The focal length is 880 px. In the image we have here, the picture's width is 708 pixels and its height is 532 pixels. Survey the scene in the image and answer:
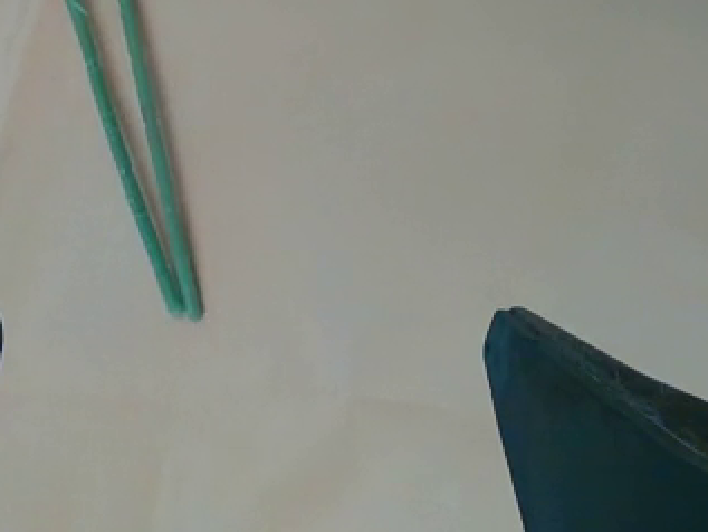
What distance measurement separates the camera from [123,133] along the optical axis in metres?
0.296

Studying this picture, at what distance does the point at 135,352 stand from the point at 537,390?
0.725 ft

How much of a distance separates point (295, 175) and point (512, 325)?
14.4 cm

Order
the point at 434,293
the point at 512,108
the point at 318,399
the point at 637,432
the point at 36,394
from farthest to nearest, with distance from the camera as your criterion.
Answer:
1. the point at 36,394
2. the point at 318,399
3. the point at 434,293
4. the point at 512,108
5. the point at 637,432

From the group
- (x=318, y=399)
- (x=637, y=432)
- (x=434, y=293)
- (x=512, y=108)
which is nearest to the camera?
(x=637, y=432)

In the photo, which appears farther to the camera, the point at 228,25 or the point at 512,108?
the point at 228,25

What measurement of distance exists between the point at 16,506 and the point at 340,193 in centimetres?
22.1

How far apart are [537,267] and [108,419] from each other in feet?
0.591

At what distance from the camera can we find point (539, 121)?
23.7cm

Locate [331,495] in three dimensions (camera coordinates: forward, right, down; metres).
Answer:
(0.298, -0.008, 0.076)

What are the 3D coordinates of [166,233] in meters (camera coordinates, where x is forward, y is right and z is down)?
(0.300, -0.065, -0.011)

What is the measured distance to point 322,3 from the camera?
0.835 ft

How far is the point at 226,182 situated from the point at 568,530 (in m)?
0.191

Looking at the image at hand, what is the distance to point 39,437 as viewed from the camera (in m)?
0.358

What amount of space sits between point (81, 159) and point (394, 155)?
122 mm

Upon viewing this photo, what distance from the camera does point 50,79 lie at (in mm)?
306

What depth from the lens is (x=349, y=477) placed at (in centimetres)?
29.3

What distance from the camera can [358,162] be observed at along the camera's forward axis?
26.3cm

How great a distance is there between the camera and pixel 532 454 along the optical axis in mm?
131

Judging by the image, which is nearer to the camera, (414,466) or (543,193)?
(543,193)

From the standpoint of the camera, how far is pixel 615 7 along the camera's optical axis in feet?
0.727

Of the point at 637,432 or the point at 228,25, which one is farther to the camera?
the point at 228,25

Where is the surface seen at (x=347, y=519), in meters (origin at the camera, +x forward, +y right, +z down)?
(0.298, -0.003, 0.084)
